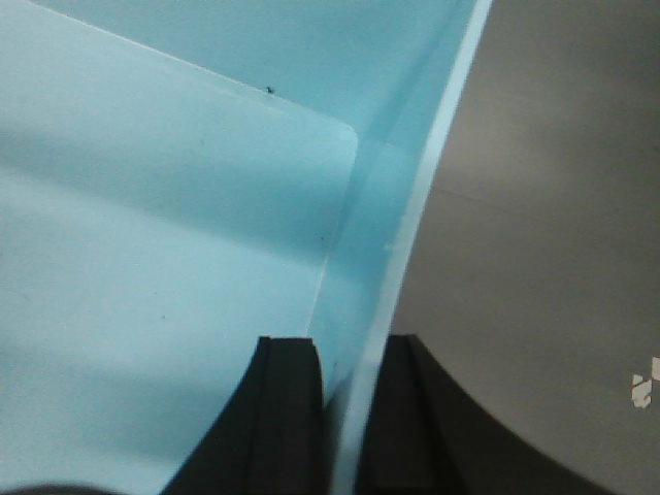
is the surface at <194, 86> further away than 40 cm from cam no
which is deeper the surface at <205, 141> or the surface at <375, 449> the surface at <205, 141>
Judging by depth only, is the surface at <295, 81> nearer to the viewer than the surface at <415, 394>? no
